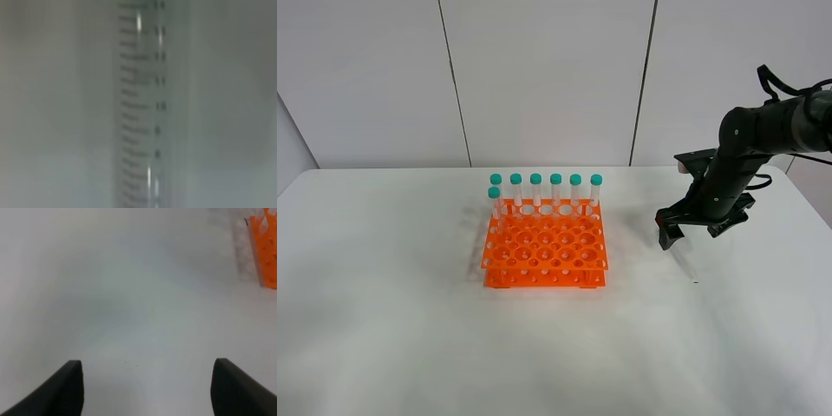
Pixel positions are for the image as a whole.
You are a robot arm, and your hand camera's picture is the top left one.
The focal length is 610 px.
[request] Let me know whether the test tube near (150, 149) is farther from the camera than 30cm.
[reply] no
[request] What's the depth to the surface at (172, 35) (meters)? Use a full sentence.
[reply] Along the camera's viewing axis, the surface at (172, 35) is 0.175m out.
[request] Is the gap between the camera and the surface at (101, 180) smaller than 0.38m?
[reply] yes
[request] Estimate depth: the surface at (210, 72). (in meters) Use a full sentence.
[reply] The distance between the lens and the surface at (210, 72) is 0.177m.
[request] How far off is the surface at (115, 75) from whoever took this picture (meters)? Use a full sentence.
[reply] Along the camera's viewing axis, the surface at (115, 75) is 0.176m out.
